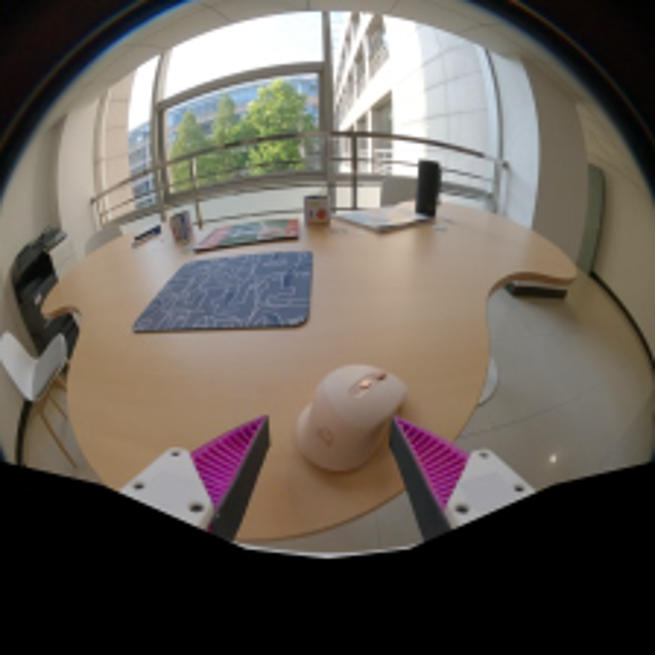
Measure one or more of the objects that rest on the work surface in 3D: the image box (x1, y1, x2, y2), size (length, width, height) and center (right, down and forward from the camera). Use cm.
beige computer mouse: [295, 366, 406, 471]; [9.6, 6.3, 4.4]; [2.1, 7.2, 20.0] cm

